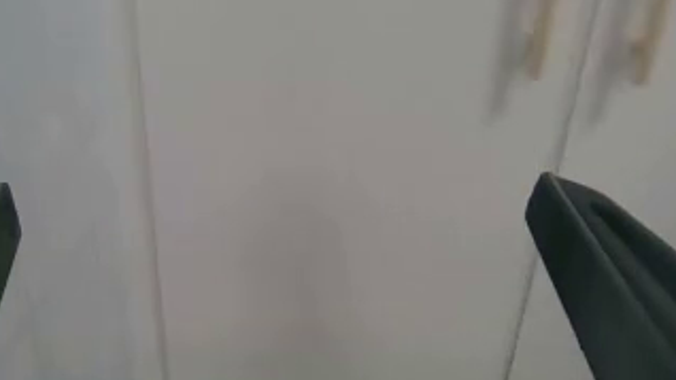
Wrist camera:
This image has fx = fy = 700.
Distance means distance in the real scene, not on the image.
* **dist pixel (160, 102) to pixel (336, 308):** 293 millimetres
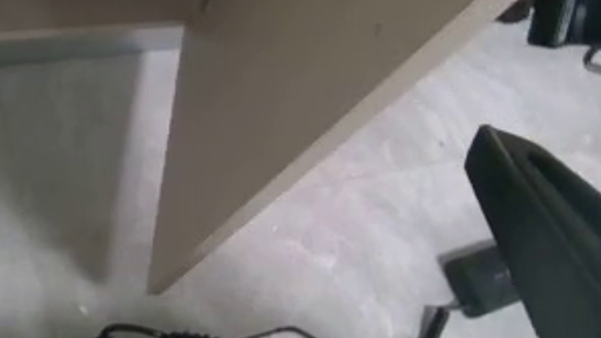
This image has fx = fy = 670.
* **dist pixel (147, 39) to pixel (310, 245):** 396 millimetres
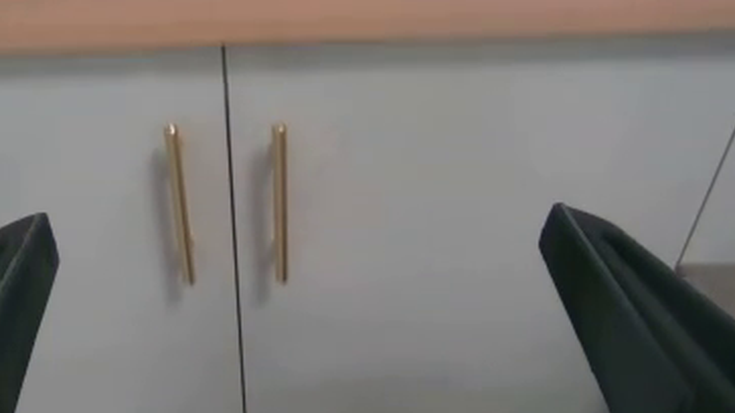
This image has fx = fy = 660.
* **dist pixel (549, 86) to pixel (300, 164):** 192 millimetres
